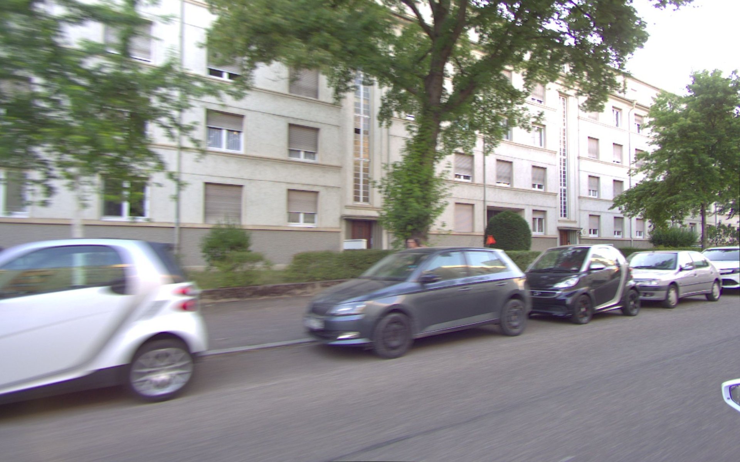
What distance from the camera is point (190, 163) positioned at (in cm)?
1569

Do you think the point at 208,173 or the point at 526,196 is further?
the point at 526,196

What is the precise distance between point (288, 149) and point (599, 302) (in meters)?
14.6

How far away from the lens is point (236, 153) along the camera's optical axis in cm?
1658

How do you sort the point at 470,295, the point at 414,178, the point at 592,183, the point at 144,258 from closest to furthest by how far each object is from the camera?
the point at 144,258
the point at 470,295
the point at 414,178
the point at 592,183

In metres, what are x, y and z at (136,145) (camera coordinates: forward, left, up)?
(9.17, 5.71, 2.04)

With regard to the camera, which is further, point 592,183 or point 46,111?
point 592,183

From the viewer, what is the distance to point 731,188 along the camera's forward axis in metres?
18.9

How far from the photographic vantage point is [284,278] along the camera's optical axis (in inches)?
422

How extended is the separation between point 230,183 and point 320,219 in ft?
14.5

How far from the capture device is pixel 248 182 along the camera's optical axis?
55.3 ft

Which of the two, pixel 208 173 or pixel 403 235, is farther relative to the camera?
pixel 208 173

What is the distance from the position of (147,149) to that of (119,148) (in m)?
0.53

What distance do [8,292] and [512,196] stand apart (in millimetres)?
25812

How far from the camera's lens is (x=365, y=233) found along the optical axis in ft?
67.3

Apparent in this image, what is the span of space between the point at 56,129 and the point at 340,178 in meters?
13.1

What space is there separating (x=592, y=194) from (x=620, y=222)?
4398 millimetres

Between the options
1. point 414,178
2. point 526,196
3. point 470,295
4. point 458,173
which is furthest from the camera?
point 526,196

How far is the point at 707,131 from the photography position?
18609mm

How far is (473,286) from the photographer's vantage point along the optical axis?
592 centimetres

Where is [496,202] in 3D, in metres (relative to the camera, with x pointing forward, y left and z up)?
(24.86, -8.12, 1.96)

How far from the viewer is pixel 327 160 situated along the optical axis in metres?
18.8

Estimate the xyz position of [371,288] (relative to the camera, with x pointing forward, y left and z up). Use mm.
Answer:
(5166, 16, -720)
